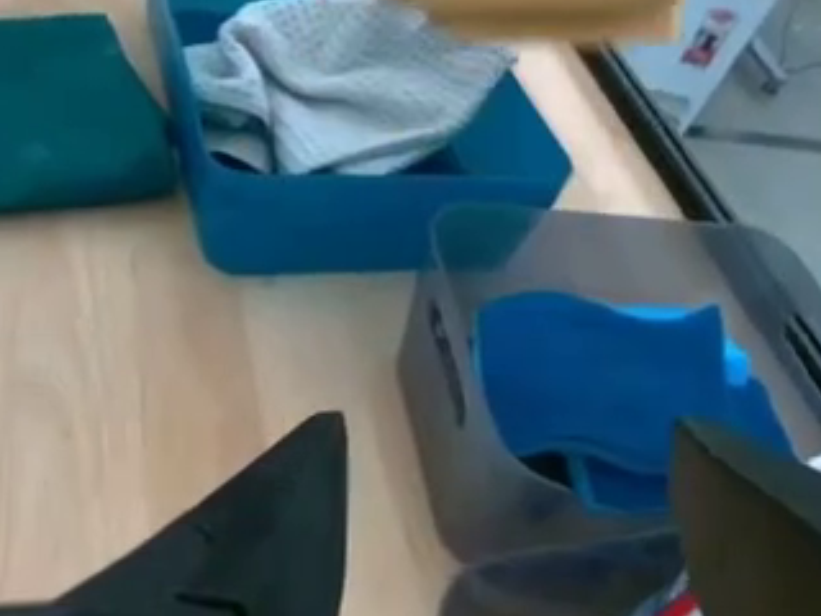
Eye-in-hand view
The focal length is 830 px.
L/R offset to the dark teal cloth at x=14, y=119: 21 centimetres left
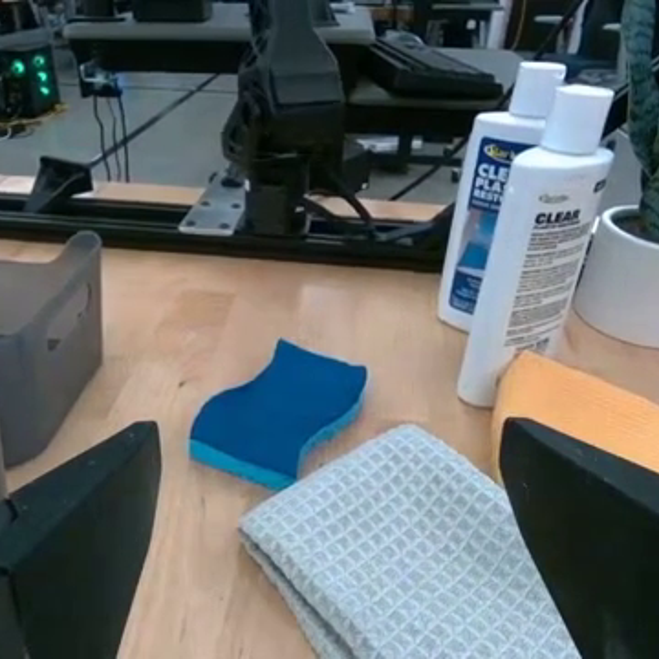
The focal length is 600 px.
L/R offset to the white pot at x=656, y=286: 25 centimetres right
